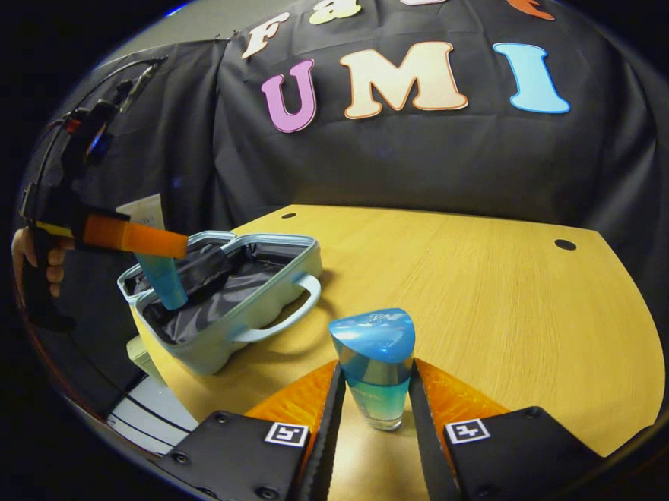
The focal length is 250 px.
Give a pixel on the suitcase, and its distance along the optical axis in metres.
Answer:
[245,317], 0.319 metres

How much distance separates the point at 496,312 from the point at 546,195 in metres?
0.504

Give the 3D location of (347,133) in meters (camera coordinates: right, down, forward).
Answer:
(0.030, -0.450, 0.740)

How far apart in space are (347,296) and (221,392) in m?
0.275

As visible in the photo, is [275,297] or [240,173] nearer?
[275,297]

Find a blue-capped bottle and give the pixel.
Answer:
[375,336]

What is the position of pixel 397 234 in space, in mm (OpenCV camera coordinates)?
(159, -46, 608)

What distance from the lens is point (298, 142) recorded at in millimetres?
863

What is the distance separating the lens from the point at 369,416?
5.68 inches

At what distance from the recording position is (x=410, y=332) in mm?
104

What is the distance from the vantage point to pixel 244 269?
0.548 m

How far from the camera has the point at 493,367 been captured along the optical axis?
8.41 inches

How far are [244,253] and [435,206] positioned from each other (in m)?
0.584

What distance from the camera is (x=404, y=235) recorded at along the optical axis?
0.600 m

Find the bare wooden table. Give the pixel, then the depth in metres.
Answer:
[496, 302], 0.314 metres

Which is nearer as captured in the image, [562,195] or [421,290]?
[421,290]

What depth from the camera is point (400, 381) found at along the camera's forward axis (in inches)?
4.20

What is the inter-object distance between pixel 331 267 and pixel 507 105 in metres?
0.688

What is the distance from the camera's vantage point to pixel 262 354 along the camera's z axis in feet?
1.041

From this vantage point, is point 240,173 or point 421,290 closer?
point 421,290
